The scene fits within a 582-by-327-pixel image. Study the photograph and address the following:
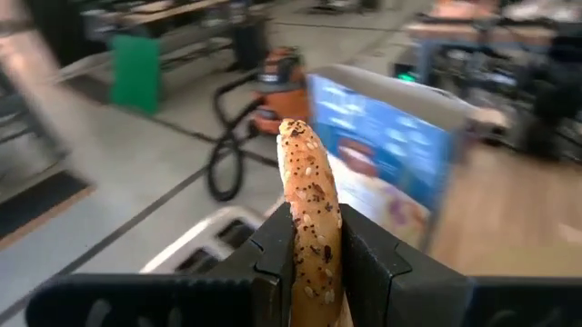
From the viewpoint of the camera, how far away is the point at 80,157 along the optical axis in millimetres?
2610

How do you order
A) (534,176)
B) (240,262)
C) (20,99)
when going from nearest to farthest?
(240,262), (534,176), (20,99)

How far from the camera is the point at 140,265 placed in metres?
1.621

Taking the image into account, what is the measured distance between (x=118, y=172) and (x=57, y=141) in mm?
943

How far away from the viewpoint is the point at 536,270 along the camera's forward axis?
0.433 meters

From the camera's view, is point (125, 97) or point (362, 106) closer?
point (362, 106)

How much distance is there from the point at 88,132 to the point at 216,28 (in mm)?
1888

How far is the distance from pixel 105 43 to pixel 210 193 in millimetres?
2915

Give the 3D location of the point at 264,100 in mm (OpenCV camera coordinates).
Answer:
(-225, -507, 2291)

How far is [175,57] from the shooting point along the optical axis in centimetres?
365.8

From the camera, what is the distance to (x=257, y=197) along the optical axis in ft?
6.507

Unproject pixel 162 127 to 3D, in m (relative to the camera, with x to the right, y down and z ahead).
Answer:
(-1.313, -0.381, 2.944)

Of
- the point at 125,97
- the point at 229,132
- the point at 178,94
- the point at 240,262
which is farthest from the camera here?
the point at 178,94

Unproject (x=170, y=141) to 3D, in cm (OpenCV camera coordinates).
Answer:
(-113.2, -22.5, 271.2)

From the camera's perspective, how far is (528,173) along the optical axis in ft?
1.976

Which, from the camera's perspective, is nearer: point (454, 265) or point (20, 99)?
point (454, 265)

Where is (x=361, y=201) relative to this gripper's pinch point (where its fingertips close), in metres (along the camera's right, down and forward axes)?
(0.092, 0.034, 0.331)

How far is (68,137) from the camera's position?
2933 millimetres

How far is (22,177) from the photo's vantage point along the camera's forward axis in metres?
2.433

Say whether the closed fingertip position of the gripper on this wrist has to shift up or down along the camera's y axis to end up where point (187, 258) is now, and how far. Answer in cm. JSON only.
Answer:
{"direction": "down", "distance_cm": 6.9}

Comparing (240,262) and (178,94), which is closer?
(240,262)

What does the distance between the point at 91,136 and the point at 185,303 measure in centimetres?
351.5

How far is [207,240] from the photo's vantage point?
293 millimetres

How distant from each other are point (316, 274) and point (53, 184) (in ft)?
9.592

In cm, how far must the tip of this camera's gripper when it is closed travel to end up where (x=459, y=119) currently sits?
24.7

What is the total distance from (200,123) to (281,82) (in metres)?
1.111

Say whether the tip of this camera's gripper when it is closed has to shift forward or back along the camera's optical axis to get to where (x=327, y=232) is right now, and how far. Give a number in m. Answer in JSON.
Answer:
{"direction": "back", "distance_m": 0.023}
